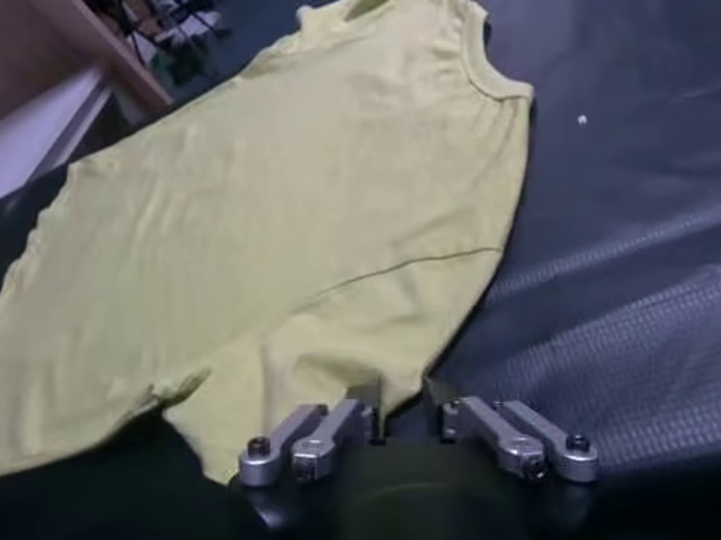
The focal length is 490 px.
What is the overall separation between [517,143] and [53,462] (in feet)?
1.24

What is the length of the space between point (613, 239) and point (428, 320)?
10.0cm

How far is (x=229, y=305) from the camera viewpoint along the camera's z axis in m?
0.34

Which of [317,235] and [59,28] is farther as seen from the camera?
[59,28]

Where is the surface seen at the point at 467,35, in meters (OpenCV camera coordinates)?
(0.090, -0.197, 0.406)

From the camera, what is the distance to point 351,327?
27.8 cm

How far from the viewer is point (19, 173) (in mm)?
914

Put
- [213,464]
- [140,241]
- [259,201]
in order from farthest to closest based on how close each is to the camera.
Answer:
[140,241]
[259,201]
[213,464]

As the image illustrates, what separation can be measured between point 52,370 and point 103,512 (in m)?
0.17

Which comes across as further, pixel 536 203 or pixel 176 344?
pixel 176 344

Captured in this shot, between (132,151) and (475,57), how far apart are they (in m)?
0.45

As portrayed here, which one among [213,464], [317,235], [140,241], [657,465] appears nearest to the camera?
[657,465]

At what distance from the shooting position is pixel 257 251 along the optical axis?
36.6cm

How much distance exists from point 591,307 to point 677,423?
60mm

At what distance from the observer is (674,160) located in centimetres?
24.2

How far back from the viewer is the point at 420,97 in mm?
385

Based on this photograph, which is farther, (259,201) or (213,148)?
(213,148)

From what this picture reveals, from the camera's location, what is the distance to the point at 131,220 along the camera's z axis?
50.3 cm

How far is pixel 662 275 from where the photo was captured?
8.28 inches

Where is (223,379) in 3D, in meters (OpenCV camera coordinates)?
(-0.085, 0.068, 0.302)

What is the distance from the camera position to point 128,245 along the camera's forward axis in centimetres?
47.0

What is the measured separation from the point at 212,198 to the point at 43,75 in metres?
1.45

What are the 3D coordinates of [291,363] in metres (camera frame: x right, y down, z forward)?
(-0.039, 0.053, 0.276)
